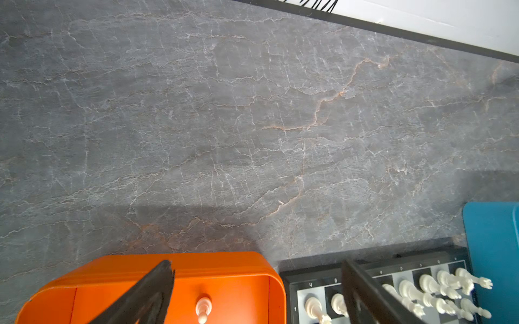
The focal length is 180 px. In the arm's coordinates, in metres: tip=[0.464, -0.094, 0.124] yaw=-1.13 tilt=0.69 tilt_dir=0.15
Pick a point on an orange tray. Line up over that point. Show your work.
Orange tray: pixel (240, 303)
Going straight down, the gripper lands at: (232, 233)
Gap right in the image: about 0.010 m
Gap up in the image: about -0.066 m
Image right, in the arm's axes = (cos(yaw), sin(yaw)) = (cos(-1.13), sin(-1.13)) = (0.427, -0.904)
Image up, in the arm's axes = (-sin(yaw), cos(yaw)) = (0.904, 0.427)
Move = gap right * image right + gap up * image up = 0.010 * (0.427, -0.904) + (-0.066) * (0.904, 0.427) = (-0.055, -0.037) m
New position = tip + move = (0.464, -0.094) + (-0.055, -0.037) = (0.409, -0.131) m
Length of the move = sqrt((-0.055)^2 + (-0.037)^2) = 0.066 m
Lined up already (within 0.02 m)? 0.066 >= 0.02, so no
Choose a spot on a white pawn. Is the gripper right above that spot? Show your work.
White pawn: pixel (419, 308)
Going straight down, the gripper lands at: (232, 233)
Gap right in the image: about 0.184 m
Gap up in the image: about -0.068 m
Image right, in the arm's axes = (cos(yaw), sin(yaw)) = (cos(-1.13), sin(-1.13)) = (0.427, -0.904)
Image up, in the arm's axes = (-sin(yaw), cos(yaw)) = (0.904, 0.427)
Move = gap right * image right + gap up * image up = 0.184 * (0.427, -0.904) + (-0.068) * (0.904, 0.427) = (0.017, -0.195) m
New position = tip + move = (0.464, -0.094) + (0.017, -0.195) = (0.481, -0.289) m
Length of the move = sqrt(0.017^2 + (-0.195)^2) = 0.196 m
Lined up (within 0.02 m)? 0.196 >= 0.02, so no
